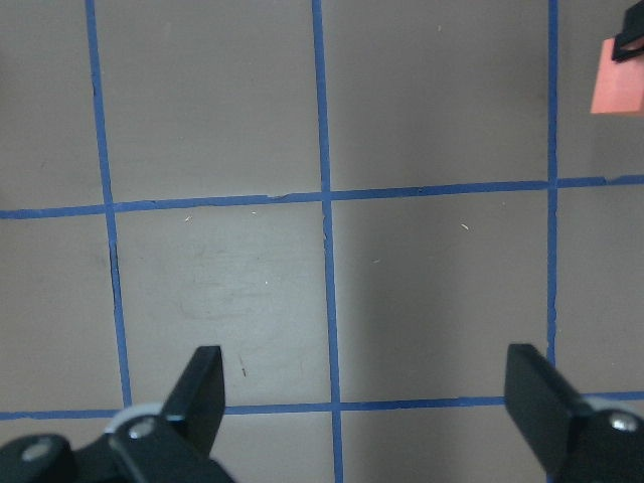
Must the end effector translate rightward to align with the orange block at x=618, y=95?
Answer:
yes
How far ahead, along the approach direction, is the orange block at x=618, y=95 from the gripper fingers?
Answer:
23.6 cm
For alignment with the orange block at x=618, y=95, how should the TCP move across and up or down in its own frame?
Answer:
right by 20.7 cm, up by 10.6 cm
